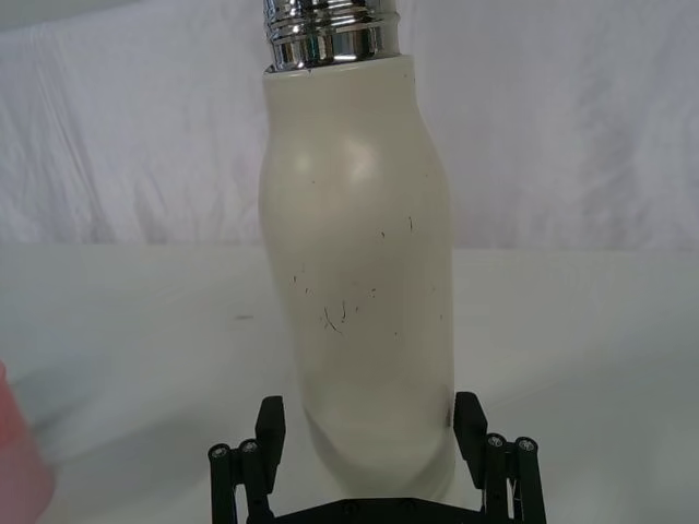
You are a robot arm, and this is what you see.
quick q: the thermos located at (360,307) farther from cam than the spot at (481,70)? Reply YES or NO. NO
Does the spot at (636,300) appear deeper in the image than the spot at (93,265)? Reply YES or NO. NO
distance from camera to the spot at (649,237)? approximately 48.0 centimeters
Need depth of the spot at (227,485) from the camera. approximately 13.4 centimeters
